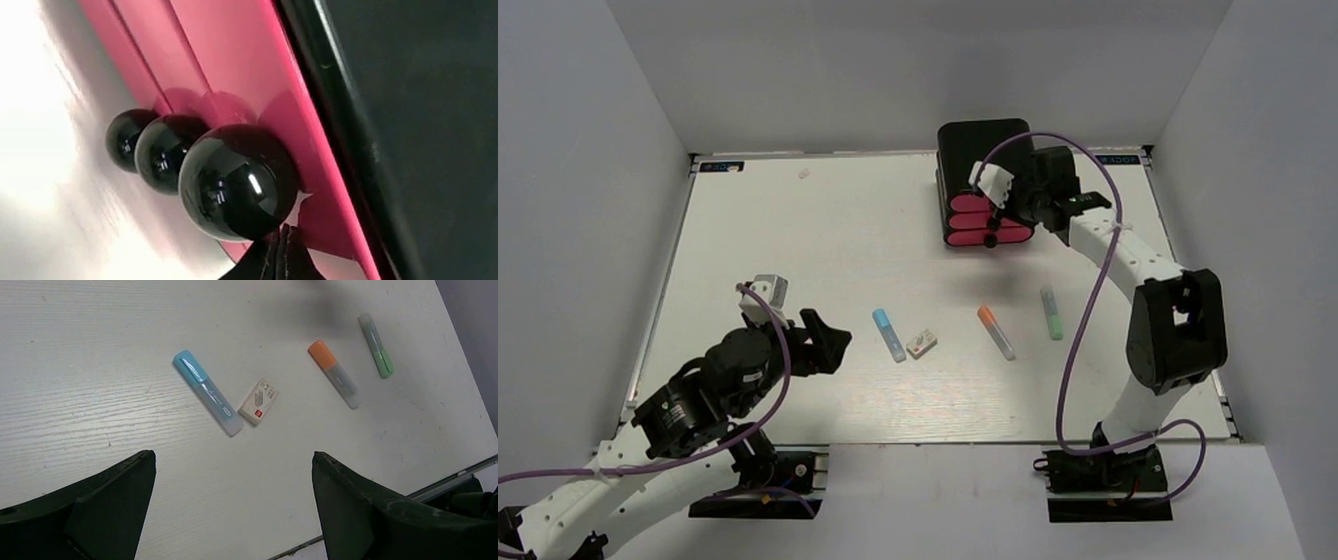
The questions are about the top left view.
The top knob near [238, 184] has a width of 3.0 cm.
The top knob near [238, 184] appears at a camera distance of 11.3 cm.
